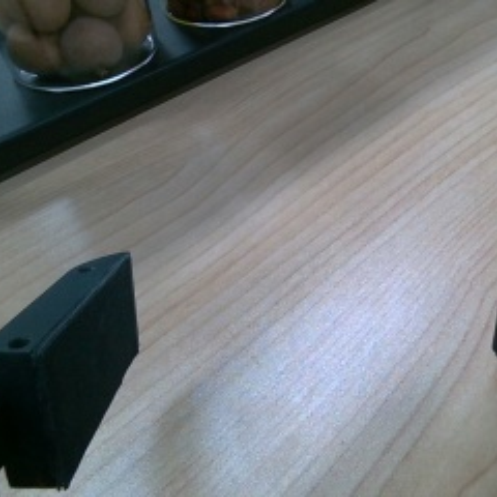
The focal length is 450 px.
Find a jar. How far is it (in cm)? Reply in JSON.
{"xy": [75, 44], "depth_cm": 22.2}
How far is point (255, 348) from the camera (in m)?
0.148
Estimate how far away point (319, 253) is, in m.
0.174
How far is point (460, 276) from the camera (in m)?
0.164
